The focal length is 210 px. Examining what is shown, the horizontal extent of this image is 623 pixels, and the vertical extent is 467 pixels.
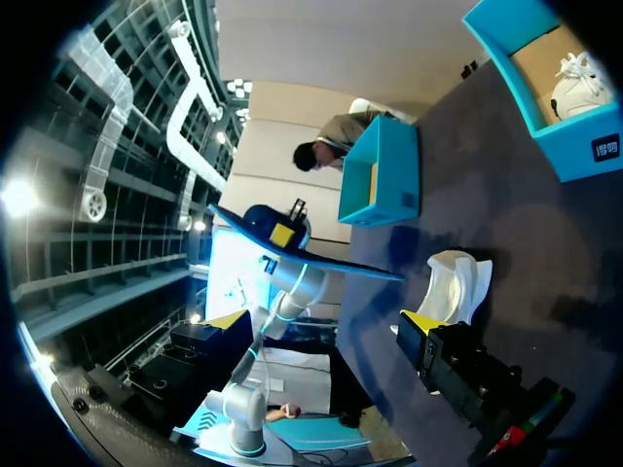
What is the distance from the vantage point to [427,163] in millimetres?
500

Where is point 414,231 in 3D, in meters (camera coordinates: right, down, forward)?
(0.253, -0.023, 0.546)

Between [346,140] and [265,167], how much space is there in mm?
1316

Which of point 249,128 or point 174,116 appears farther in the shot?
point 174,116

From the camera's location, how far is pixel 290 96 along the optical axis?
1.84 meters

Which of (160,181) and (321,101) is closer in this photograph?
(321,101)

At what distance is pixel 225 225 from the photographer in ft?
6.27

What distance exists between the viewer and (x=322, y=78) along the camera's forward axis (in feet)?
3.90

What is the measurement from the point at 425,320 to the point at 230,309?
2.06m

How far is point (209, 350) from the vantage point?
0.214 feet

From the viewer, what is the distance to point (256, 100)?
1896mm

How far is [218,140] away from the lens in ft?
16.63

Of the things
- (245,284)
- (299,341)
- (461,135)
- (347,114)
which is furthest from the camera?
(299,341)

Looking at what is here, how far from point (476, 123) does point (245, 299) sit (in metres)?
2.06

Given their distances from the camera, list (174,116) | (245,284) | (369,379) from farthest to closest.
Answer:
1. (174,116)
2. (245,284)
3. (369,379)

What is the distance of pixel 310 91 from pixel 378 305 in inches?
83.19

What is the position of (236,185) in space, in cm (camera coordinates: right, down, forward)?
(-101.4, -61.3, 211.8)

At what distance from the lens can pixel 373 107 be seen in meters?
1.40

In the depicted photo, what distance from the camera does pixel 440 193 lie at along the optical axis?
0.44m

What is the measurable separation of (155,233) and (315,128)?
488.5cm

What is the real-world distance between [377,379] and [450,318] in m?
0.48

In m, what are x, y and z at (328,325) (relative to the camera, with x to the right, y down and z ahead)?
(0.036, 1.000, 2.236)

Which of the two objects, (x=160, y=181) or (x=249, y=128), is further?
(x=160, y=181)
